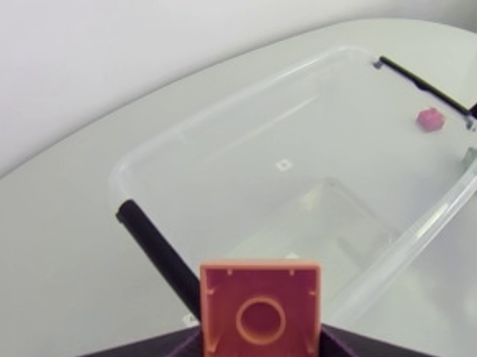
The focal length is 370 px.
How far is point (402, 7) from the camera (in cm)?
81.3
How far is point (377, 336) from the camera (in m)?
0.37
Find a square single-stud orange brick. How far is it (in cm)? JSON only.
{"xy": [259, 293], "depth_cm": 10.0}
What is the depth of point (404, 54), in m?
0.65
